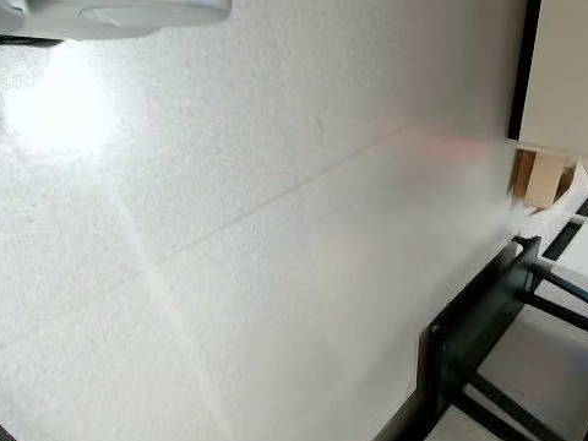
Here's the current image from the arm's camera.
Please verify whether the lens is less than 80 in from the spot at pixel (x=523, y=88). Answer in JSON.
=> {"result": true}
Camera-to-spot at pixel (x=286, y=319) range? [inches] Answer in JSON.
=> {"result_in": 28.0}
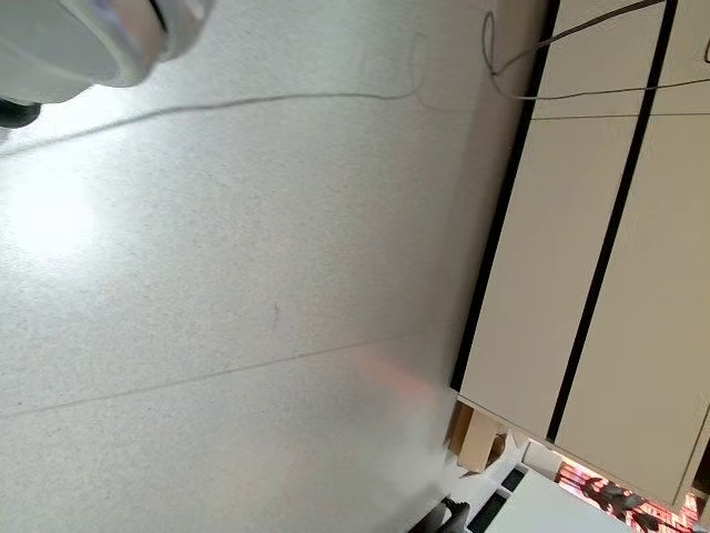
Please verify whether the lens is less than 20 in from the spot at pixel (x=589, y=67). Answer in JSON.
=> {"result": false}
Camera-to-spot at pixel (x=142, y=199) range? [inches] Answer in JSON.
=> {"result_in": 16.8}
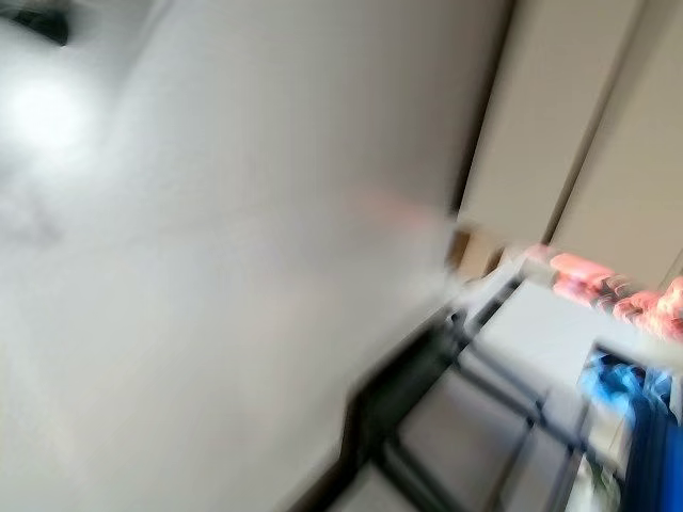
Please verify whether the lens is less than 42 in from the spot at pixel (x=381, y=127). Answer in JSON.
=> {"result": true}
Camera-to-spot at pixel (x=586, y=410) range? [inches] Answer in JSON.
=> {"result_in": 48.9}
